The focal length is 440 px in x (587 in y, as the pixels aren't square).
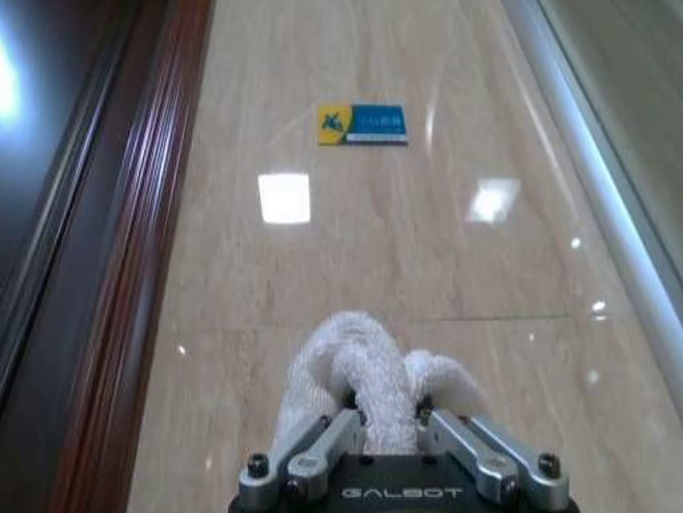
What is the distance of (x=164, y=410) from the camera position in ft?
1.519

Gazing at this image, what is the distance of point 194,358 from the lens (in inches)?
19.28

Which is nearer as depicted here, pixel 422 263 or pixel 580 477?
pixel 580 477

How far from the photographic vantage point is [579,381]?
490 mm

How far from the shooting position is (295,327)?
509 mm

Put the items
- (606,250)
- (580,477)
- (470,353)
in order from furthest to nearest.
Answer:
(606,250) → (470,353) → (580,477)

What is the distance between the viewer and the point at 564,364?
0.502 meters

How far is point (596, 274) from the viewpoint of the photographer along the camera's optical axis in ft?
1.864

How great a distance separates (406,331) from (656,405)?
0.297 meters

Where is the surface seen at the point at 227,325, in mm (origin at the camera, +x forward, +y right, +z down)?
(510, -131, 59)

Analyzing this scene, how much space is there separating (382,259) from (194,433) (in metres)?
0.267

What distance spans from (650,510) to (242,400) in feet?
1.417

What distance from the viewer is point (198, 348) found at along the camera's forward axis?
497 millimetres

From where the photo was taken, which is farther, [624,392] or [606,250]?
[606,250]

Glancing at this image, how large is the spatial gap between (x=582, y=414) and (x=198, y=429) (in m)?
0.417

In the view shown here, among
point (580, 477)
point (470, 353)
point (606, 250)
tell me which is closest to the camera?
point (580, 477)

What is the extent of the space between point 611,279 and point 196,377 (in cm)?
53.4

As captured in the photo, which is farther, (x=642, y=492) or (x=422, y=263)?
(x=422, y=263)

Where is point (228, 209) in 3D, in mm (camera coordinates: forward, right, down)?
(602, -152, -48)

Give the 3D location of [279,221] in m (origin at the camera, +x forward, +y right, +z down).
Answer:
(0.591, -0.082, -0.036)

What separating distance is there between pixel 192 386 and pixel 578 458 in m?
0.415

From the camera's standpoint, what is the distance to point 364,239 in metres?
0.579

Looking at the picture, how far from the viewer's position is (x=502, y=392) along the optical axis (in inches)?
18.76
